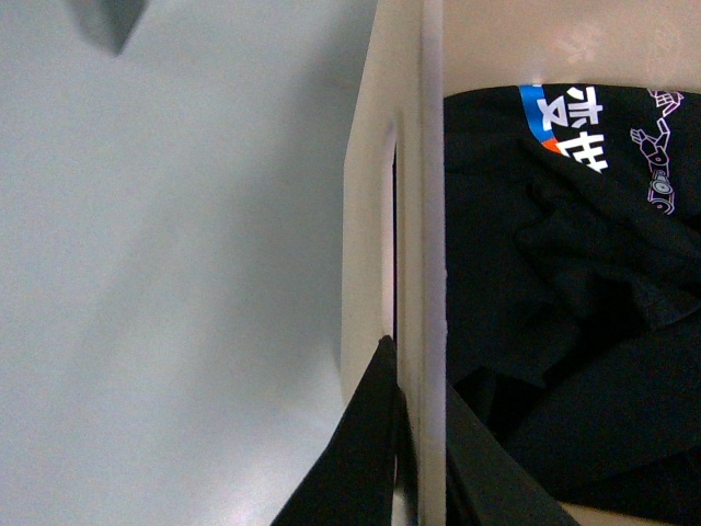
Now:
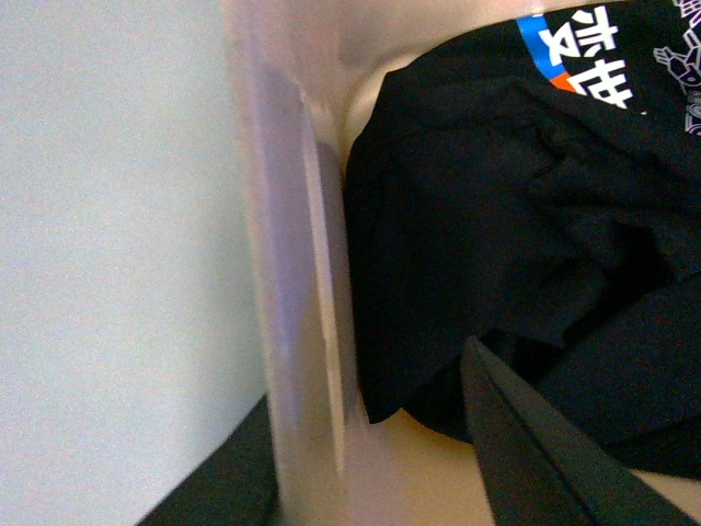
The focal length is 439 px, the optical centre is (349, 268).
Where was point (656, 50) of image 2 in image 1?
[632, 131]
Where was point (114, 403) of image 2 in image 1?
[138, 457]
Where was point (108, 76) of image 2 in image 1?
[136, 139]
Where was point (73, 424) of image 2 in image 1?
[95, 481]
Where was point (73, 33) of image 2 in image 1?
[103, 100]
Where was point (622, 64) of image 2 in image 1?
[602, 138]
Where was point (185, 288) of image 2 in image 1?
[210, 340]
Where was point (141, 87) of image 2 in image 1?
[168, 149]
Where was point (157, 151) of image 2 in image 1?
[183, 209]
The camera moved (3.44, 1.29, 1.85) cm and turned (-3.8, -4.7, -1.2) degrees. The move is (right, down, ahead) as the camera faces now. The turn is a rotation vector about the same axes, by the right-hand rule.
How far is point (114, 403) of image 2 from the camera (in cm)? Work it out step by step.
Same point in image 1: (138, 457)
Lens distortion: small
With the camera's turn undone = (138, 457) rotated by (3.8, 4.7, 1.2) degrees = (182, 414)
Parallax in x = 182 - 114 = 68 px
Pixels from centre = 182 - 349 = -167 px
Depth = (focal length × move right - pixels from centre × move ahead) / parallax = (439 × 3.44 - (-167) × 1.85) / 68 = (1510.16 - (-308.95)) / 68 = 1819.11 / 68 = 26.8 cm
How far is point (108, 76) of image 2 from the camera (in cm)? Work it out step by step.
Same point in image 1: (136, 139)
Lens distortion: small
With the camera's turn undone = (136, 139) rotated by (3.8, 4.7, 1.2) degrees = (178, 108)
Parallax in x = 178 - 108 = 70 px
Pixels from centre = 178 - 349 = -171 px
Depth = (focal length × move right - pixels from centre × move ahead) / parallax = (439 × 3.44 - (-171) × 1.85) / 70 = (1510.16 - (-316.35)) / 70 = 1826.51 / 70 = 26.1 cm
